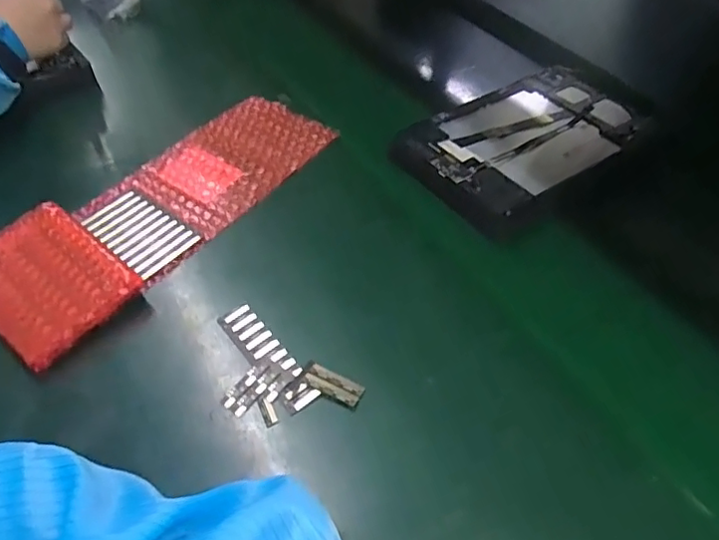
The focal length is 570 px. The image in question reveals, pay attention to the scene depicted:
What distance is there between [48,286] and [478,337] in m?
0.321

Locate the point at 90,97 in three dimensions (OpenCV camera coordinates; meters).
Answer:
(-0.302, -0.194, 0.634)

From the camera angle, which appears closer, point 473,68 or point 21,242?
point 21,242

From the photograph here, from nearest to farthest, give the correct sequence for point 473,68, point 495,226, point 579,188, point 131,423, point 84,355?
point 131,423
point 84,355
point 495,226
point 579,188
point 473,68

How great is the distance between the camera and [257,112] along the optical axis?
590mm

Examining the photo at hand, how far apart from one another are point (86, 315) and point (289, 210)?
0.180m

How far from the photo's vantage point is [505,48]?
1179 mm

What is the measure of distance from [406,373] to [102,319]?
22.5cm

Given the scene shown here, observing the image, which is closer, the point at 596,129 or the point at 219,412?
the point at 219,412

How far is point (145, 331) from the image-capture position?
0.425 metres

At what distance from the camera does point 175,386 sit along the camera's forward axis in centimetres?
38.7

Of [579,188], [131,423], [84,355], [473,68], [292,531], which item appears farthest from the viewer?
[473,68]

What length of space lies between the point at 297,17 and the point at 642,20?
750 mm

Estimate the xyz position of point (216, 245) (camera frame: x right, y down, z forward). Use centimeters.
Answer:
(-11.9, -2.0, 47.1)

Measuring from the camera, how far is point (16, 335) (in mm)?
399

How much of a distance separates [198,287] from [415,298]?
6.71 inches

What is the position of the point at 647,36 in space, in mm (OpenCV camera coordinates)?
(594, -481, 1165)

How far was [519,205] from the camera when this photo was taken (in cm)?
47.9

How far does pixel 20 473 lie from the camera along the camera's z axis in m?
0.267

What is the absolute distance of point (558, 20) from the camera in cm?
127.3

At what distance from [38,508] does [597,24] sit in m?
1.383

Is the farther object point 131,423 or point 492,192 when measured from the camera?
point 492,192

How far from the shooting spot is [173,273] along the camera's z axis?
45.0 cm
